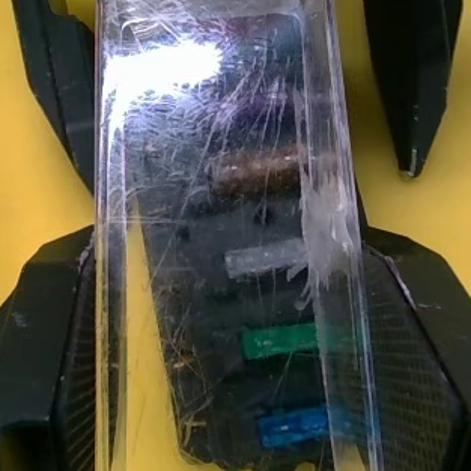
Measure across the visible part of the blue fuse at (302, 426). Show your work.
Real size ≈ 1.0 cm
Opposite edges: (261, 434), (326, 422)
Apparent size = √((326 − 261)² + (434 − 422)²) = 66 px
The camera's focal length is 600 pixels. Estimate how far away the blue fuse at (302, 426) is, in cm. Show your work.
Distance from the camera = focal length × real size / apparent size = 600 × 1.0 / 66 = 9.1 cm
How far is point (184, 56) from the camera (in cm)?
9.7
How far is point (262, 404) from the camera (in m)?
0.093
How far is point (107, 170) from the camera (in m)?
0.093
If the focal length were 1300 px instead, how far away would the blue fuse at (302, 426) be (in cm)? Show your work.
Distance from the camera = focal length × real size / apparent size = 1300 × 1.0 / 66 = 19.7 cm
